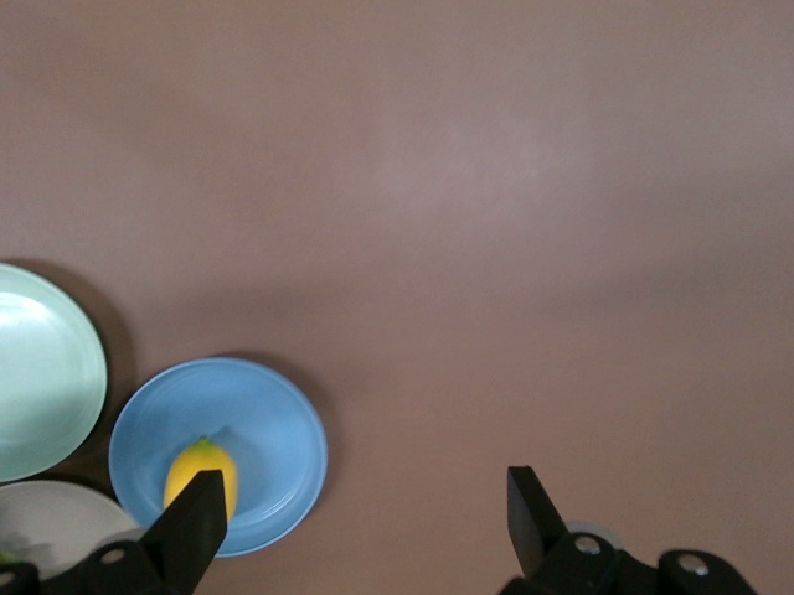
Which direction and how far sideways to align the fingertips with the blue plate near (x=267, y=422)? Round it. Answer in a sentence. The side offset from the fingertips to the blue plate near (x=267, y=422) works out to 11 cm to the left.
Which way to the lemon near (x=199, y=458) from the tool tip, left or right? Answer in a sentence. With the gripper as reference, the lemon near (x=199, y=458) sits to the left.
